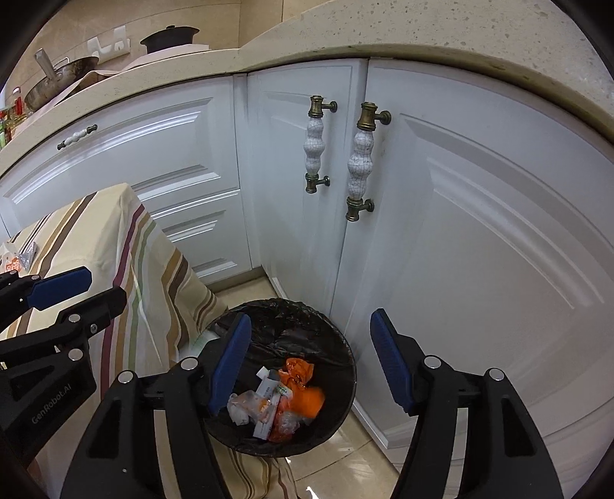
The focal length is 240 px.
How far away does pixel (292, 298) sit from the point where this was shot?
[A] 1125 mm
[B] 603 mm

B

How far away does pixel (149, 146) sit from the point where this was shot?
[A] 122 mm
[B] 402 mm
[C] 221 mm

B

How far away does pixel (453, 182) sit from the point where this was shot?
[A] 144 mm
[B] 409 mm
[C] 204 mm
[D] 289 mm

A

